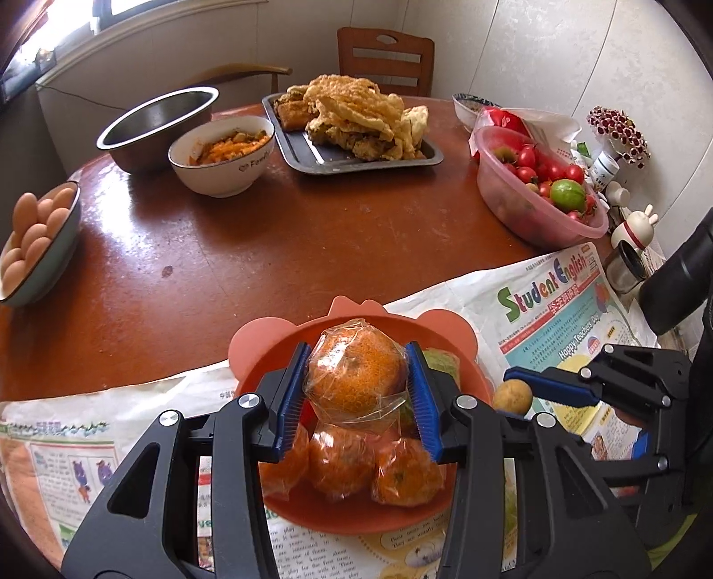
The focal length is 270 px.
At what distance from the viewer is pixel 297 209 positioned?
258mm

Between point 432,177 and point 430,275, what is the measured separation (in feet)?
0.523

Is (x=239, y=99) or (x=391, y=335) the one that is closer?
(x=391, y=335)

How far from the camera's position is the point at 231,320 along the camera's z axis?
0.613ft

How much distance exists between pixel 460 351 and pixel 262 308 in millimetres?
143

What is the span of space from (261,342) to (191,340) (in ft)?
0.219

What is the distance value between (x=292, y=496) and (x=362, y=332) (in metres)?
0.104

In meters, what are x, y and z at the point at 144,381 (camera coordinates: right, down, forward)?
(-0.154, 0.070, 0.147)

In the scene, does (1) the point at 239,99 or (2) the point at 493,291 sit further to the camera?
(1) the point at 239,99

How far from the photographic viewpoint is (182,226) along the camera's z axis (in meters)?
0.230

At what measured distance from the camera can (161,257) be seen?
0.679 feet

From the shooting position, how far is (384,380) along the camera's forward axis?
95 mm

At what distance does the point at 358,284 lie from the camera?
8.62 inches

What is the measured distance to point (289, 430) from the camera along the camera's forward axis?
0.251 ft

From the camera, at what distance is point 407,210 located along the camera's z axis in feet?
0.910

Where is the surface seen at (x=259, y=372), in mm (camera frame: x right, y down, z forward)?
(-56, 50, 145)

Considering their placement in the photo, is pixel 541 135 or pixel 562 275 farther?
pixel 541 135

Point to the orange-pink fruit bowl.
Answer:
(357, 512)
